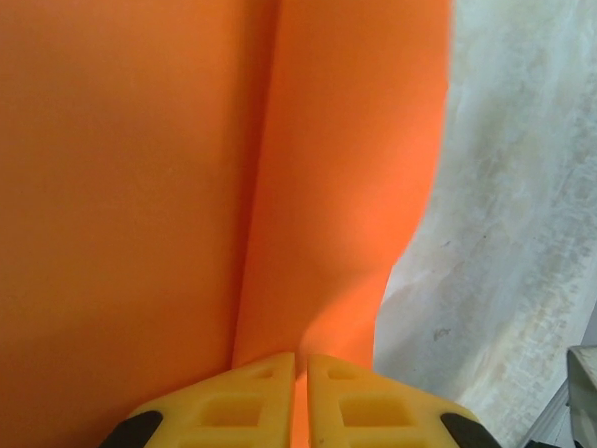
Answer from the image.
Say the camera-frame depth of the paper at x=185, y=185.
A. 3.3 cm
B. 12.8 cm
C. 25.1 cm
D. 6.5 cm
D. 6.5 cm

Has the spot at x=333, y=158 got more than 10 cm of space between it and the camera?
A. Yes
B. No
B. No

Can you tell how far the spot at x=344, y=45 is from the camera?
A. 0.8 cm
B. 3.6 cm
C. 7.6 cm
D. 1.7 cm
C. 7.6 cm

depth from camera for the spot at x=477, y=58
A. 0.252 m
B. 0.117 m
B. 0.117 m

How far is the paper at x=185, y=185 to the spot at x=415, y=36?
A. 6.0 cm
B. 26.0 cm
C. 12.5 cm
A. 6.0 cm

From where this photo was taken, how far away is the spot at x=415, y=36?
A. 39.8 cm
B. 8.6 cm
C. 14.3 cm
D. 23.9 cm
B. 8.6 cm

